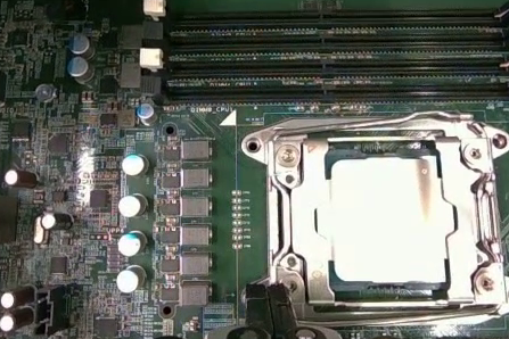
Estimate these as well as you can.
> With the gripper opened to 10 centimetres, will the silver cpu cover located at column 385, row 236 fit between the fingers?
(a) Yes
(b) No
(a) Yes
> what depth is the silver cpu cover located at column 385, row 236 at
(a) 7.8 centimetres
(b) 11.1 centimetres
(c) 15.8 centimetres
(c) 15.8 centimetres
